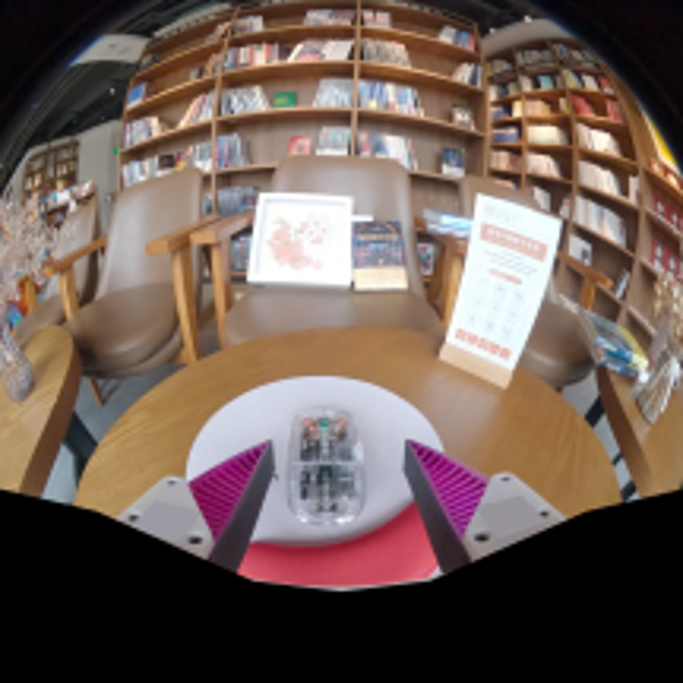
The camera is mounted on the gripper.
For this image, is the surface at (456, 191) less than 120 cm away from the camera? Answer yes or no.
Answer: no
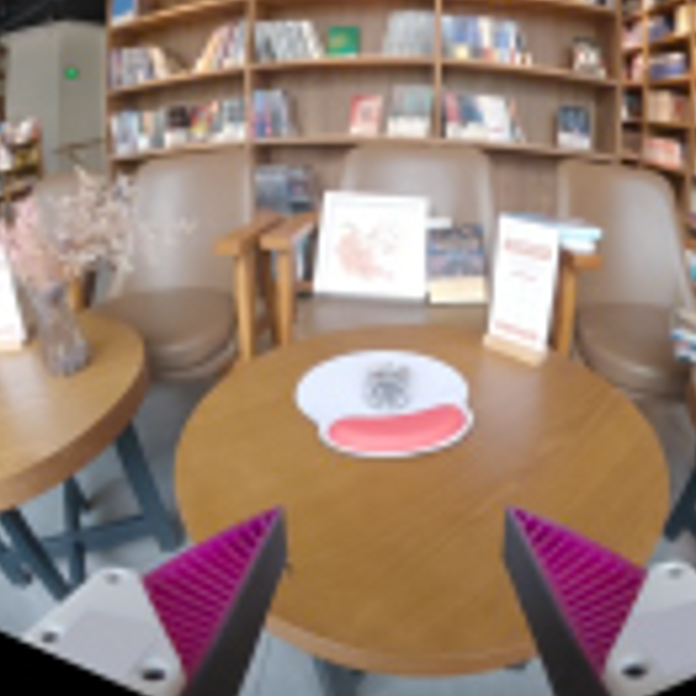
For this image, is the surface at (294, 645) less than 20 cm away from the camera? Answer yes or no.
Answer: no
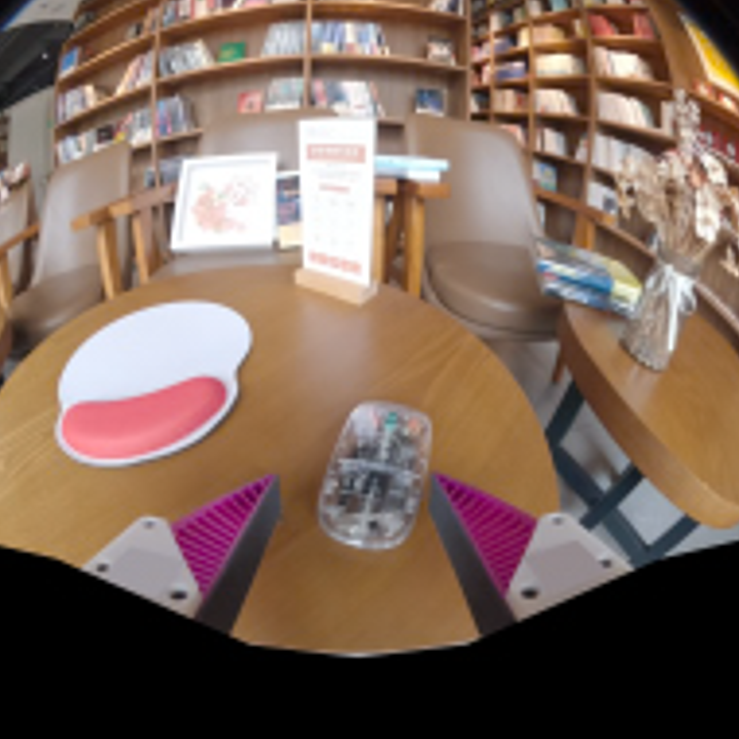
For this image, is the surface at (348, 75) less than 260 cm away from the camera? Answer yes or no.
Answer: yes
